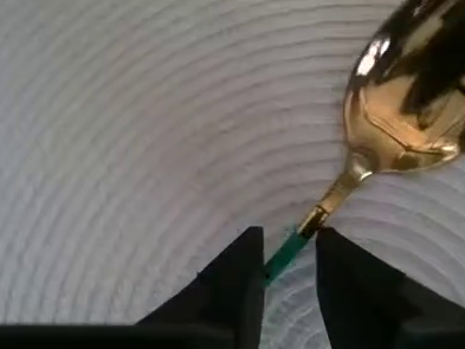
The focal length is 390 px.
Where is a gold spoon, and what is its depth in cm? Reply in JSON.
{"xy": [447, 65], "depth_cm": 10.4}
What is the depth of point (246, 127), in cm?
11.5
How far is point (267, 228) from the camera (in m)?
0.110
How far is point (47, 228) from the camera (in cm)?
11.8
